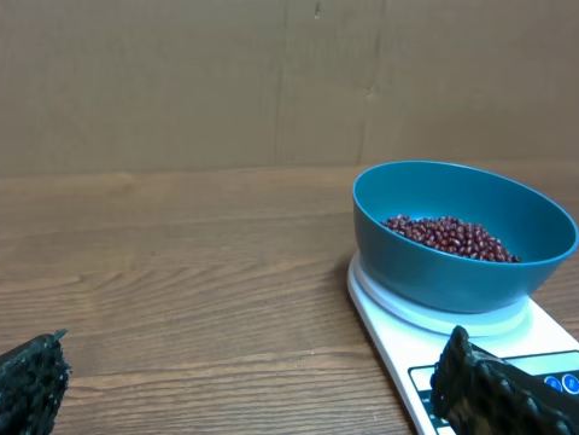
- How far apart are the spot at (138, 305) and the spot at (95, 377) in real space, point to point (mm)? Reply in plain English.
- Straight-line distance, the spot at (138, 305) to the spot at (95, 377): 76 mm.
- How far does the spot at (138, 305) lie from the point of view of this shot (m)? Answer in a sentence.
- The camera sees the spot at (138, 305) at a depth of 0.335 m.
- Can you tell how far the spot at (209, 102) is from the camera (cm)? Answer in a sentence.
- From the lens, the spot at (209, 102) is about 56.0 cm away.
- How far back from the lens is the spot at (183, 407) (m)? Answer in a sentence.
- From the lens, the spot at (183, 407) is about 0.257 m away.
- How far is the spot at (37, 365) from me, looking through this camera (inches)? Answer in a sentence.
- The spot at (37, 365) sits 3.2 in from the camera.
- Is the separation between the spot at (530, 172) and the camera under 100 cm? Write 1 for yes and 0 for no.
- 1
